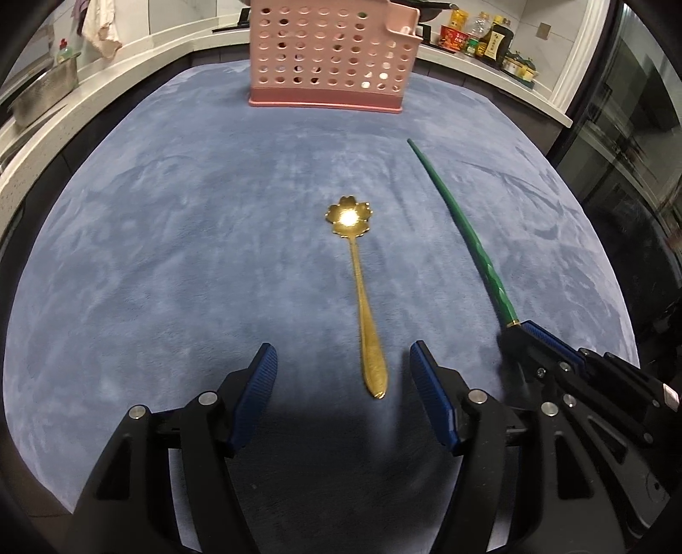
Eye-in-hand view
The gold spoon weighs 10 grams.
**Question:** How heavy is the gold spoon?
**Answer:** The gold spoon weighs 10 grams.

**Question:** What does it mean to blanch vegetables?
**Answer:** Boil them briefly, then cool them quickly.

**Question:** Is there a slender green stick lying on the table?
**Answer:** Yes, there is.

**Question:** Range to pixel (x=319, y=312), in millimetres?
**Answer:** 134 mm

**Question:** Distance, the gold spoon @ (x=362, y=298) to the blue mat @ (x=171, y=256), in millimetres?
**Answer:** 119 mm

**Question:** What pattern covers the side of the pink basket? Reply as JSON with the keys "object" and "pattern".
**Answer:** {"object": "pink basket", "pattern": "rows of small holes"}

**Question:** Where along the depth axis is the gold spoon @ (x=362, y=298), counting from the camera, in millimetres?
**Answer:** 141 mm

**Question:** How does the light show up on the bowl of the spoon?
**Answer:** It makes a bright, glaring reflection in the middle of the bowl.

